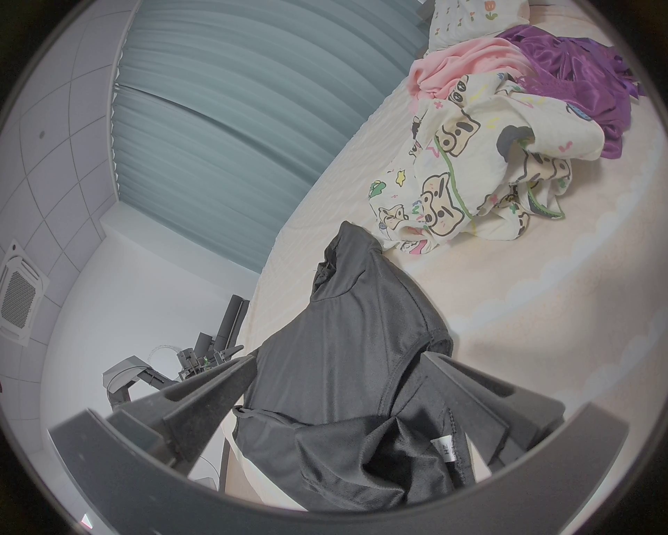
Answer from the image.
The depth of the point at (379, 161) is 398 mm.
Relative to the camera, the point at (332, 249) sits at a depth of 365 mm.
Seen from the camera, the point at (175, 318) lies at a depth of 1813 mm.
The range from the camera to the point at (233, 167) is 1419 mm.
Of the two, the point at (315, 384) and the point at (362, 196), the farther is the point at (362, 196).
